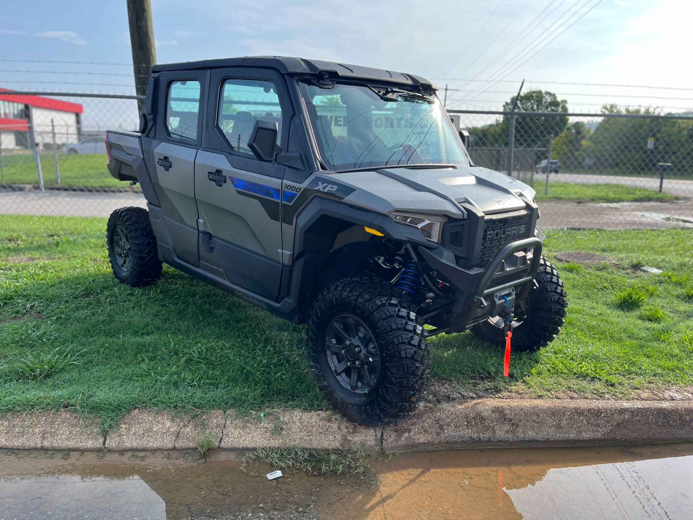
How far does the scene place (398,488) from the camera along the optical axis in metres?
3.01

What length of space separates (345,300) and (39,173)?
14597 mm

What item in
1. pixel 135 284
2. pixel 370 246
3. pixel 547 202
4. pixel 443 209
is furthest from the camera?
pixel 547 202

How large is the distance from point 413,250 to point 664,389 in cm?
214

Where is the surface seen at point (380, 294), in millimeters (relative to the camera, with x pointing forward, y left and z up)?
(3266, -206, -208)

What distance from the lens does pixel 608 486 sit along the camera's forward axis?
3.11 metres

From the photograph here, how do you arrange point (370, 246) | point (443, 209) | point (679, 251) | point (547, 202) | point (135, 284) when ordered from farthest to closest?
point (547, 202) → point (679, 251) → point (135, 284) → point (370, 246) → point (443, 209)

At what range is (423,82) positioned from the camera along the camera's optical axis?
167 inches

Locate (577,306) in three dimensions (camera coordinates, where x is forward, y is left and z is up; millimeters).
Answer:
(5250, -2246, -454)

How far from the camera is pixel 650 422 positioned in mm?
3562

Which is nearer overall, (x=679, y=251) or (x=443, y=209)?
(x=443, y=209)

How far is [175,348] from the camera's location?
420 cm

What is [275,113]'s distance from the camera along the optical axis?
12.2 ft

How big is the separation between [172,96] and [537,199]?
12.7 meters

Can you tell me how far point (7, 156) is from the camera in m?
22.1

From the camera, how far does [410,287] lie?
3453 mm

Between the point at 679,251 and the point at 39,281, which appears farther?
the point at 679,251

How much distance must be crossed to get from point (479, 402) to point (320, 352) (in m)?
1.11

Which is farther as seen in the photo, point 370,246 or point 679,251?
point 679,251

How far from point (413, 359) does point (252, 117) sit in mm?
2062

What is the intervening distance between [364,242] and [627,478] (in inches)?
84.3

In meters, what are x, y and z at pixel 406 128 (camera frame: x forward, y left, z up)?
(3.97, -0.44, 0.97)

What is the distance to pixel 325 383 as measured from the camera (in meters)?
3.55
